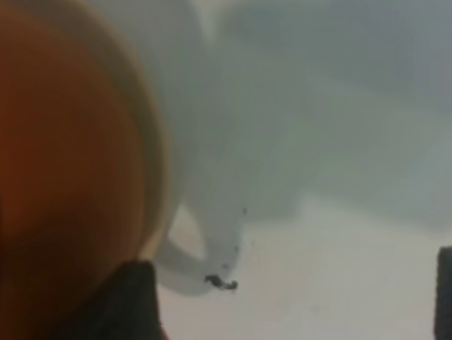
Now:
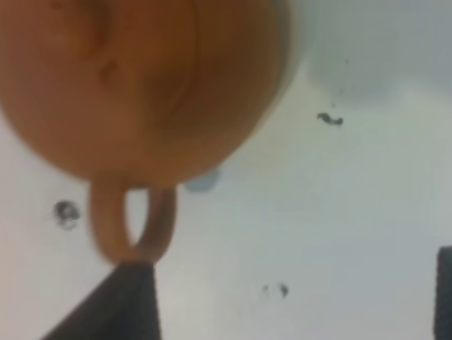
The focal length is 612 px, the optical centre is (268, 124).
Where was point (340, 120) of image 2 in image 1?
[234, 284]
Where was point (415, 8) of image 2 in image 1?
[328, 149]
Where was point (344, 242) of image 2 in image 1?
out of view
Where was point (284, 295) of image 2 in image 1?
out of view
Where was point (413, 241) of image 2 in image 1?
out of view
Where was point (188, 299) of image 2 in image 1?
out of view
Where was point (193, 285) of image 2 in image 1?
out of view
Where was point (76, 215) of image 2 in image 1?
out of view
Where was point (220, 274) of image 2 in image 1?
out of view
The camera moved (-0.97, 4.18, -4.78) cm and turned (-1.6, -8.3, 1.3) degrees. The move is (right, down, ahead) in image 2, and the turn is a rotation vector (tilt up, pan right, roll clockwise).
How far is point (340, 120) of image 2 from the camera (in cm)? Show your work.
Match in image 1: (234, 284)
Lens distortion: small
With the camera's turn undone = (234, 284) rotated by (1.6, 8.3, -1.3) degrees = (326, 266)
Shift in y = 266 - 120 = 146 px
Pixels from centre = 266 - 124 = 142 px
Depth = (focal length * move down - pixels from centre * move ahead) / shift = (612 * 4.18 - 142 * (-4.78)) / 146 = (2558.16 - (-678.76)) / 146 = 3236.92 / 146 = 22.2 cm
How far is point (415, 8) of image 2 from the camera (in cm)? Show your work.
Match in image 1: (328, 149)
Lens distortion: small
With the camera's turn undone = (328, 149) rotated by (1.6, 8.3, -1.3) degrees = (420, 130)
Shift in y = 130 - 8 = 122 px
Pixels from centre = 130 - 124 = 6 px
Depth = (focal length * move down - pixels from centre * move ahead) / shift = (612 * 4.18 - 6 * (-4.78)) / 122 = (2558.16 - (-28.68)) / 122 = 2586.84 / 122 = 21.2 cm
